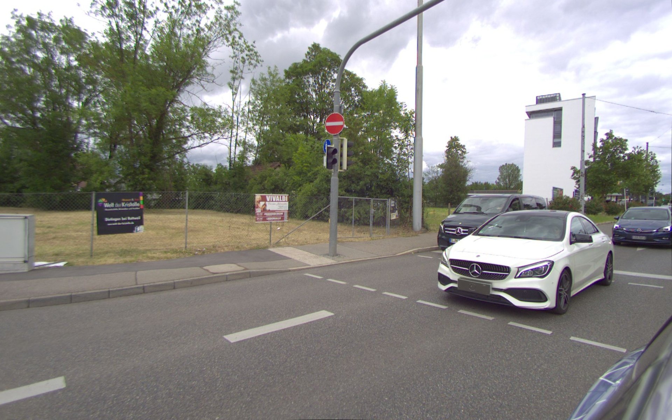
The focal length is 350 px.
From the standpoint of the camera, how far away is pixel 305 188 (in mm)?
17642

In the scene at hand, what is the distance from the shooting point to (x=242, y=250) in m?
9.54

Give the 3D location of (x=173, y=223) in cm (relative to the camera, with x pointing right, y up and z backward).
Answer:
(-704, -75, -1543)

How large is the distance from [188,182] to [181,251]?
31034 millimetres

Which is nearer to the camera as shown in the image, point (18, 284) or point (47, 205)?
point (18, 284)

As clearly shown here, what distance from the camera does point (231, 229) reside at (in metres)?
14.2

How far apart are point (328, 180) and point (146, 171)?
11854mm

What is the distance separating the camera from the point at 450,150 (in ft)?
248

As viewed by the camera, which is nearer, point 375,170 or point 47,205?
point 375,170

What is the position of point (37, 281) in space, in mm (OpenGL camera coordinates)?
(-5179, -1284, -6129)

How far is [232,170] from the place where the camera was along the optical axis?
28642 mm

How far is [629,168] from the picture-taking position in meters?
34.4

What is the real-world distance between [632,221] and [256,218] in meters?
13.6

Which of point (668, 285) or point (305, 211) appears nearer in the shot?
point (668, 285)

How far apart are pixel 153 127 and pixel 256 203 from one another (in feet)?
57.6

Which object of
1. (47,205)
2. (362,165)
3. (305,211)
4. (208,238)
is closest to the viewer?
(208,238)

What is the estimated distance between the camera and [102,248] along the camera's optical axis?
29.8 feet

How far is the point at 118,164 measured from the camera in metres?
21.8

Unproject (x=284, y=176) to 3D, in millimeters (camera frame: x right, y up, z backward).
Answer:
(-3020, 1823, -22462)

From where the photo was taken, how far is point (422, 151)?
15.5 metres

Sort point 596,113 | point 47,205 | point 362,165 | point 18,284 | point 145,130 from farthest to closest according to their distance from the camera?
point 596,113
point 47,205
point 145,130
point 362,165
point 18,284

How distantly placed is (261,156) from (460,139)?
2205 inches

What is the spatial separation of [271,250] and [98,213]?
14.2ft
